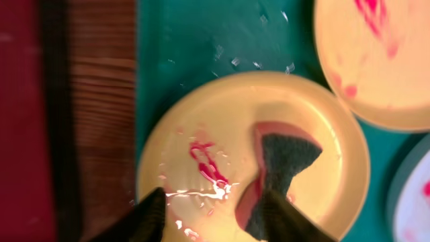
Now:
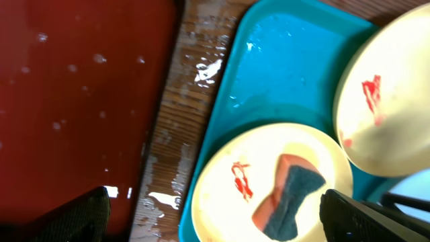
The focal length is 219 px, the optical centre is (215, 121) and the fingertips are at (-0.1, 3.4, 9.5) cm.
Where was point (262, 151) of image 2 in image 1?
[226, 121]
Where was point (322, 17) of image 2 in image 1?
out of view
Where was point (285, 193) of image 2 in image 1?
[269, 175]
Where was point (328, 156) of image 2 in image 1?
[323, 115]
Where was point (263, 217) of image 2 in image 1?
[245, 211]
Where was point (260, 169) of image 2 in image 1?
[230, 146]
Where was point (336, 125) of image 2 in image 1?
[323, 67]
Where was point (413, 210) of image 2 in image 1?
out of view
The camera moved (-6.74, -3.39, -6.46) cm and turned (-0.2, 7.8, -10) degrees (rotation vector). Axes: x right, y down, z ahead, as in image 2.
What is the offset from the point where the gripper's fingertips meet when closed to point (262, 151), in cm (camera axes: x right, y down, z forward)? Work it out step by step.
Match in image 1: (226, 121)
Lens distortion: small
Corrected for the turn = (226, 121) rotated by (0.2, -7.8, 10) degrees = (196, 120)
Shift in x = 196 - 262 = -66 px
Pixels from centre = 196 - 215 = -19 px
Depth = (focal length · move right - pixels from centre · move ahead) / shift = (219 · (-6.74) - (-19) · (-6.46)) / (-66) = (-1476.06 - 122.74) / (-66) = -1598.8 / (-66) = 24.2 cm
Right of the camera = (x - centre x) · depth / focal length = (262 - 215) · 24.2 / 219 = 5.2 cm
Down from the camera = (y - centre y) · depth / focal length = (151 - 121) · 24.2 / 219 = 3.3 cm
Offset = (right, down, depth) - fingertips = (5.2, 3.3, 24.2) - (-0.1, 3.4, 9.5) = (5.3, -0.1, 14.7) cm
Between the fingers? no
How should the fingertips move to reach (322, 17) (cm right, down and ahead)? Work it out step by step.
Match in image 1: out of view, so can't triangulate
Estimated depth ≈ 21.2 cm
Right of the camera = (x - centre x) · depth / focal length = (322 - 215) · 21.2 / 219 = 10.4 cm
Down from the camera = (y - centre y) · depth / focal length = (17 - 121) · 21.2 / 219 = -10.1 cm
Offset = (right, down, depth) - fingertips = (10.4, -10.1, 21.2) - (-0.1, 3.4, 9.5) = (10.5, -13.5, 11.7) cm
Between the fingers? no
